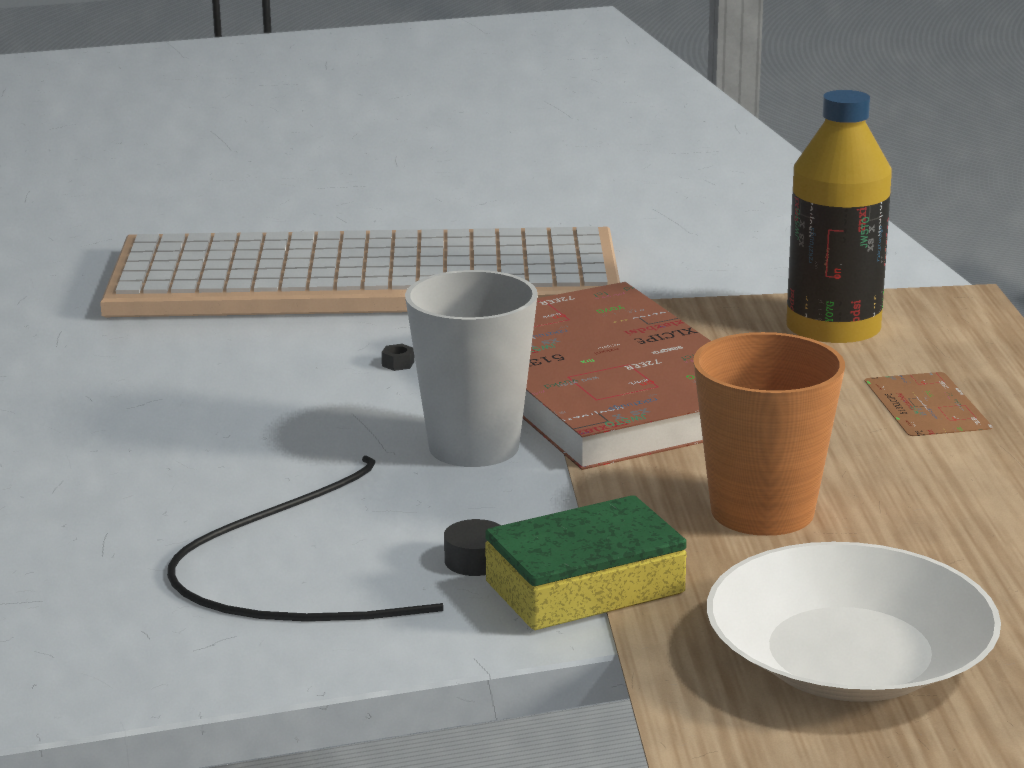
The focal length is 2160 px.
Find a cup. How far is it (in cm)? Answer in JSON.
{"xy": [766, 427], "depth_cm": 115.2}
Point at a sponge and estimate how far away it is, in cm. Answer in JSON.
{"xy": [585, 561], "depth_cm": 109.8}
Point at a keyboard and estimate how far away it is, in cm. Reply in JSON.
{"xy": [339, 268], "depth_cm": 151.9}
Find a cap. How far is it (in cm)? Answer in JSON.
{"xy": [467, 546], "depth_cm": 115.1}
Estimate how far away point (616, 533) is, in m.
1.125
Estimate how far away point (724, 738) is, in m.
1.009
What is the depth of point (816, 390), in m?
1.147
